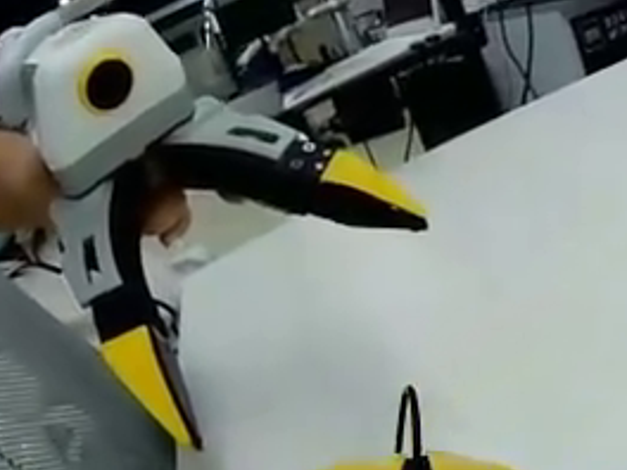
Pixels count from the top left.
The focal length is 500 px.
the surface at column 229, row 338 to the surface at column 533, row 17 dist - 1.95 m
farther of the surface at column 46, row 29 and the surface at column 305, row 238 - the surface at column 305, row 238
the surface at column 276, row 380 or the surface at column 571, row 72 in front - the surface at column 276, row 380
